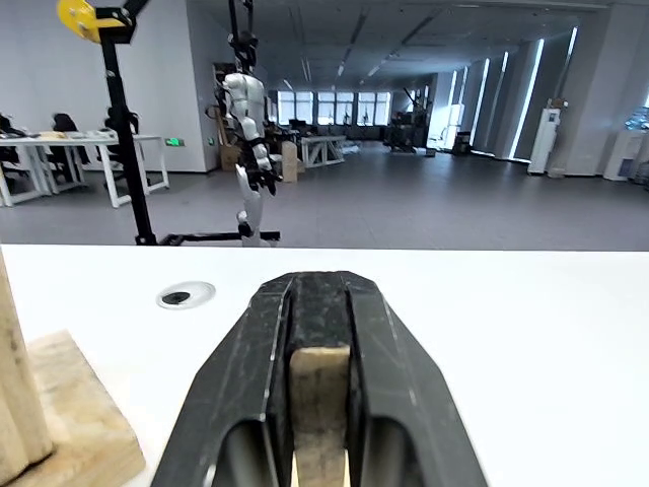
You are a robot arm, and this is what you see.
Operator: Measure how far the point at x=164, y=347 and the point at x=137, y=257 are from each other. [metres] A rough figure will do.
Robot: 0.19
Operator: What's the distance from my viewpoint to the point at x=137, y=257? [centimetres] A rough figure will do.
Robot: 38
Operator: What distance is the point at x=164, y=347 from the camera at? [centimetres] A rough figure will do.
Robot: 24
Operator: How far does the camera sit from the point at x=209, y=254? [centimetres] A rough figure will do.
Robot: 39
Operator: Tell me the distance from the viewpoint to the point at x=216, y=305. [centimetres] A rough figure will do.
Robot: 29
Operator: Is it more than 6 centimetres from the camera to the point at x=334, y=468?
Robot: yes
